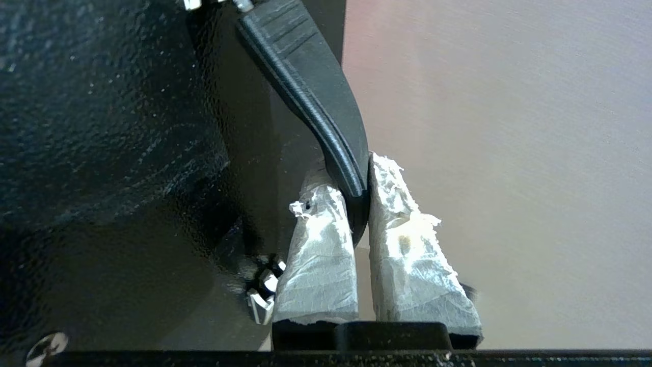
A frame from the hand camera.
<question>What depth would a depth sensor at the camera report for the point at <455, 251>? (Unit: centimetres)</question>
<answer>40.4</answer>
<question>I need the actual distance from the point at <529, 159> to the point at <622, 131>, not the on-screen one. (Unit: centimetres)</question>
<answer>7.5</answer>
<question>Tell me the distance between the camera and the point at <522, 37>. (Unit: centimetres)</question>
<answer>29.8</answer>
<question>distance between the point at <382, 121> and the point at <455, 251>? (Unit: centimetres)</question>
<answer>18.4</answer>
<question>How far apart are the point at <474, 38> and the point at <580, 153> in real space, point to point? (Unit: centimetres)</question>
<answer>15.1</answer>
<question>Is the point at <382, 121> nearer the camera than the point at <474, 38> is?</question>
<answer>no</answer>
